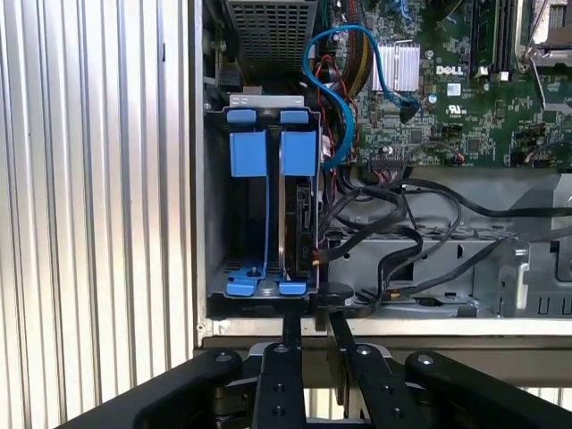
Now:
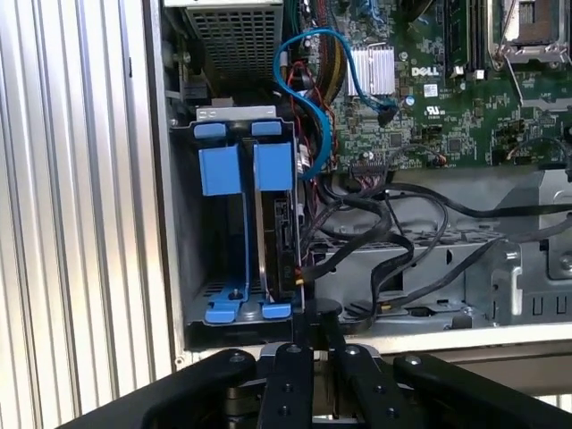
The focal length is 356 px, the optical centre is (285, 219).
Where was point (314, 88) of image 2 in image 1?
[340, 81]
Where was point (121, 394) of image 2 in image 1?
[137, 362]
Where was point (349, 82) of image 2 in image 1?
[373, 77]
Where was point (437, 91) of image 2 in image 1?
[460, 91]
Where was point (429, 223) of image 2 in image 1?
[443, 220]
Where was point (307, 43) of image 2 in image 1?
[335, 37]
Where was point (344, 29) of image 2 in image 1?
[372, 25]
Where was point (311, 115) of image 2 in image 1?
[335, 107]
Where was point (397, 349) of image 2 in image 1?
[401, 332]
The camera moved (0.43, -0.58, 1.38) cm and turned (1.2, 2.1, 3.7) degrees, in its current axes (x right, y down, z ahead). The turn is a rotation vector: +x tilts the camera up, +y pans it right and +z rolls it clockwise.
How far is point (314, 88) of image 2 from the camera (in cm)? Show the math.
In image 1: (340, 81)
Lens distortion: small
Corrected for the turn = (340, 81) rotated by (-1.2, -2.1, -3.7) degrees = (318, 87)
Disparity in x = 318 − 314 = 4 px, too small to triangulate
Depth ≈ 27.9 cm
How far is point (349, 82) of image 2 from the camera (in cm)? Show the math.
In image 1: (373, 77)
Lens distortion: small
Corrected for the turn = (373, 77) rotated by (-1.2, -2.1, -3.7) degrees = (350, 82)
Disparity in x = 350 − 349 = 1 px, too small to triangulate
Depth ≈ 32.6 cm
